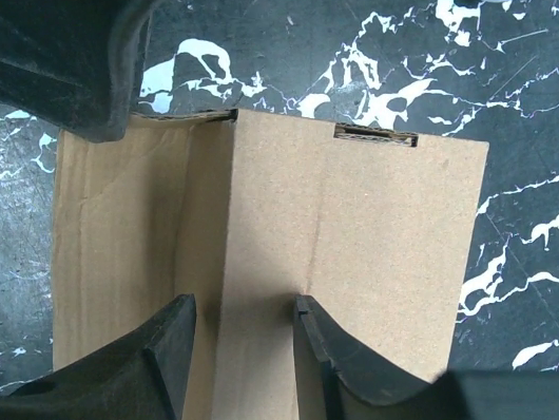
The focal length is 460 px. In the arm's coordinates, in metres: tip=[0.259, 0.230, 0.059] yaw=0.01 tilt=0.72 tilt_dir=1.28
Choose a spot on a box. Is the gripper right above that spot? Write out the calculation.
Box: pixel (243, 208)
Going straight down, the gripper lands at: (240, 304)
Error right in the image ≈ -0.001 m
Error up in the image ≈ 0.032 m
Image right, in the arm's axes = (cos(yaw), sin(yaw)) = (cos(0.01), sin(0.01)) = (1.000, 0.010)
Image up, in the arm's axes = (-sin(yaw), cos(yaw)) = (-0.010, 1.000)
Move = error right × image right + error up × image up = -0.001 × (1.000, 0.010) + 0.032 × (-0.010, 1.000) = (-0.001, 0.032) m
New position = tip + move = (0.259, 0.230) + (-0.001, 0.032) = (0.258, 0.262) m
Length of the move = √((-0.001)² + 0.032²) = 0.032 m
Lined up (within 0.02 m)? 0.032 ≥ 0.02, so no
